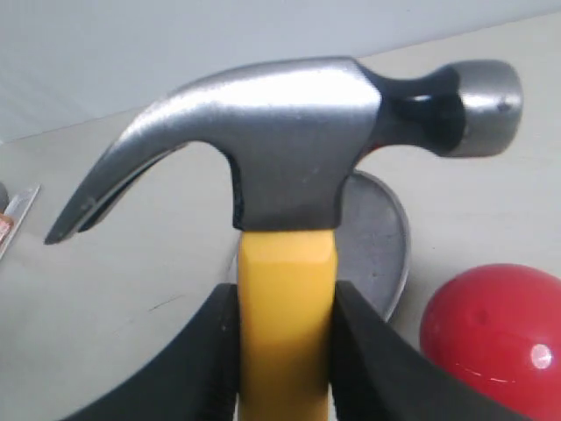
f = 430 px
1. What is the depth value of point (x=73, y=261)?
77.9 cm
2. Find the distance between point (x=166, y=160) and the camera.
73.9 cm
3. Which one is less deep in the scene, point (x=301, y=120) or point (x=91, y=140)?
point (x=301, y=120)
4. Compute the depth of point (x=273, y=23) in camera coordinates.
53.2 cm
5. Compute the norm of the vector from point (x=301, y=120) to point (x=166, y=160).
68.1 cm
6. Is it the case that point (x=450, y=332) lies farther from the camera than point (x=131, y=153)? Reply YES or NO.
YES
